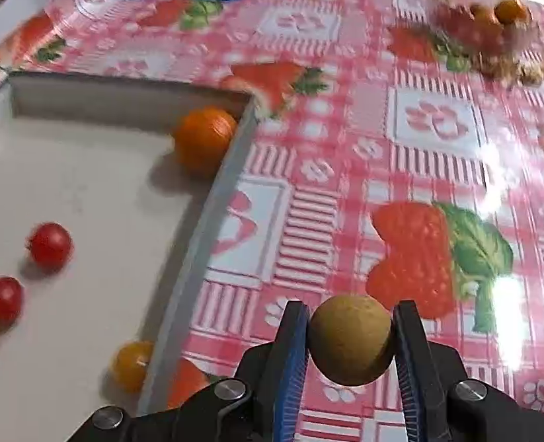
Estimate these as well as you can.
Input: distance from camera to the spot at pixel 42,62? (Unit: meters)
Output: 0.317m
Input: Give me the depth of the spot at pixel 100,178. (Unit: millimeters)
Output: 233mm
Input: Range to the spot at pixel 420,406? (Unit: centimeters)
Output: 7.4cm
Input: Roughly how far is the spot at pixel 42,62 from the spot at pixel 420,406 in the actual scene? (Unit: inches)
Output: 15.4in
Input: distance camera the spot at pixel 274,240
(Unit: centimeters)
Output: 21.2cm
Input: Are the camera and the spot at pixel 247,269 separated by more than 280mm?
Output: no
